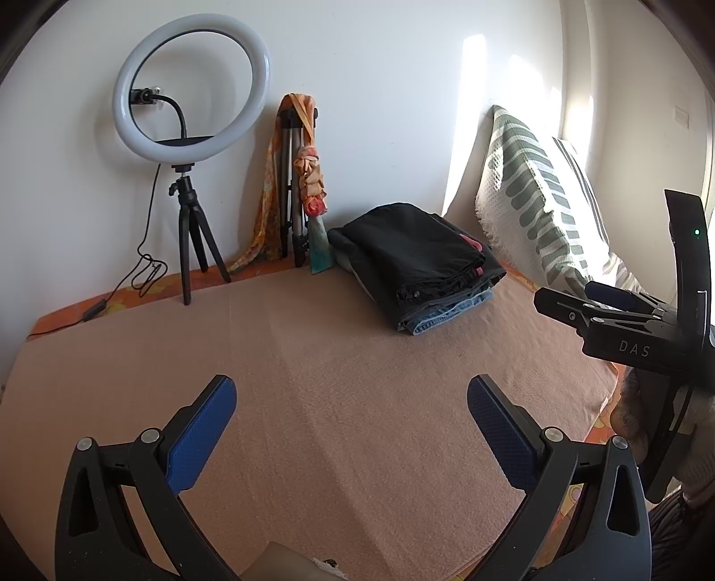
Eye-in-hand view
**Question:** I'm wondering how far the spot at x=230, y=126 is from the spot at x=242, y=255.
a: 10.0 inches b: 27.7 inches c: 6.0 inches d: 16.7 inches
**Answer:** a

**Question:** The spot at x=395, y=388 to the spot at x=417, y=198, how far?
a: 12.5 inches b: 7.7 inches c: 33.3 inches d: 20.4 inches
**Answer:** d

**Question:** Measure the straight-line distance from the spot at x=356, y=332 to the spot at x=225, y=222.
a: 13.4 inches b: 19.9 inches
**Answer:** a

